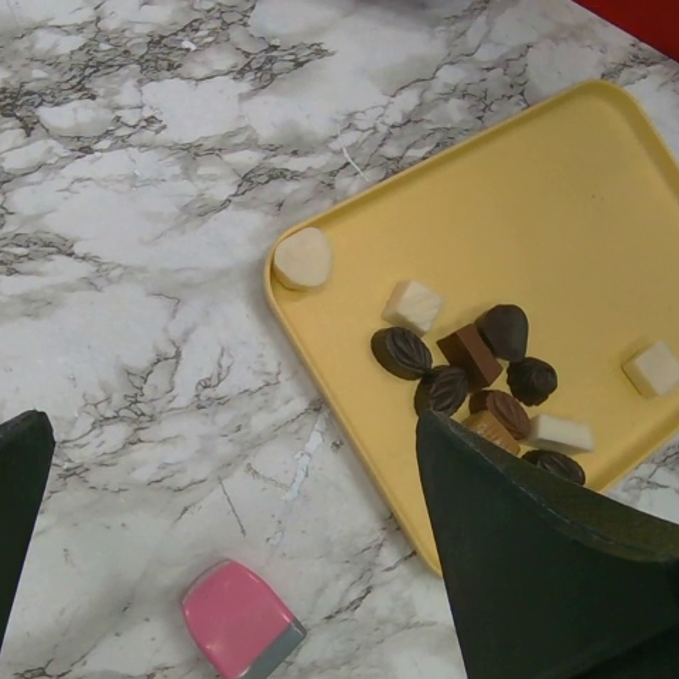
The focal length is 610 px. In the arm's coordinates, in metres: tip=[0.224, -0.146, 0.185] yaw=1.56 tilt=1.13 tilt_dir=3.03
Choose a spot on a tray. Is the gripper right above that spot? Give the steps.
Tray: pixel (549, 219)
Going straight down, the gripper lands at: (171, 466)
Gap right in the image ≈ 0.236 m
Gap up in the image ≈ 0.159 m
Image right, in the arm's axes = (cos(yaw), sin(yaw)) = (cos(1.56), sin(1.56)) = (0.011, 1.000)
Image up, in the arm's axes = (-sin(yaw), cos(yaw)) = (-1.000, 0.011)
Move = gap right * image right + gap up * image up = 0.236 * (0.011, 1.000) + 0.159 * (-1.000, 0.011) = (-0.156, 0.238) m
Target = tip + move = (0.224, -0.146) + (-0.156, 0.238) = (0.068, 0.092) m
Distance to move = sqrt((-0.156)^2 + 0.238^2) = 0.285 m
Lined up (within 0.02 m)? 0.285 >= 0.02, so no
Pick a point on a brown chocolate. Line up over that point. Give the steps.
Brown chocolate: pixel (466, 350)
Going straight down, the gripper lands at: (171, 466)
Gap right in the image ≈ 0.157 m
Gap up in the image ≈ 0.064 m
Image right, in the arm's axes = (cos(yaw), sin(yaw)) = (cos(1.56), sin(1.56)) = (0.011, 1.000)
Image up, in the arm's axes = (-sin(yaw), cos(yaw)) = (-1.000, 0.011)
Move = gap right * image right + gap up * image up = 0.157 * (0.011, 1.000) + 0.064 * (-1.000, 0.011) = (-0.062, 0.158) m
Target = tip + move = (0.224, -0.146) + (-0.062, 0.158) = (0.162, 0.012) m
Distance to move = sqrt((-0.062)^2 + 0.158^2) = 0.170 m
Lined up to begin with (within 0.02 m)? 0.170 >= 0.02, so no
